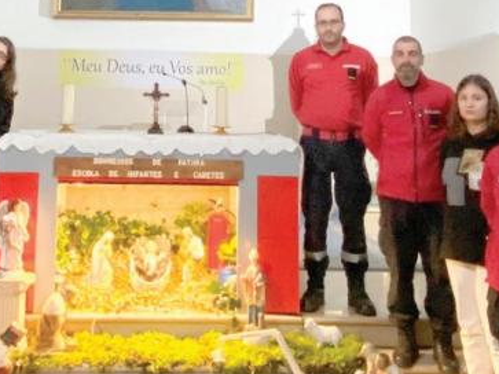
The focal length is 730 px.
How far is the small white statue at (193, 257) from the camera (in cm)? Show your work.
Endpoints: (189, 227), (195, 281)
Actual size ~ 30.8 cm
Size in the image = sqrt((195 - 189)**2 + (281 - 227)**2) = 54 px
Distance from the camera = focal length * actual size / size in the image = 730 * 30.8 / 54 = 416.4 cm
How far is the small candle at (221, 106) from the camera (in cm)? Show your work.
Endpoints: (221, 86), (221, 133)
Actual size ~ 29.0 cm
Size in the image = 133 - 86 = 47 px
Distance from the camera = focal length * actual size / size in the image = 730 * 29.0 / 47 = 450.4 cm
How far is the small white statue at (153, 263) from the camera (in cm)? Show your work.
Endpoints: (153, 236), (153, 291)
Actual size ~ 30.8 cm
Size in the image = 291 - 236 = 55 px
Distance from the camera = focal length * actual size / size in the image = 730 * 30.8 / 55 = 408.8 cm
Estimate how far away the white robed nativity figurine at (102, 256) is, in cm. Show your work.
Endpoints: (107, 230), (100, 288)
Actual size ~ 32.2 cm
Size in the image = sqrt((107 - 100)**2 + (288 - 230)**2) = 58 px
Distance from the camera = focal length * actual size / size in the image = 730 * 32.2 / 58 = 405.3 cm
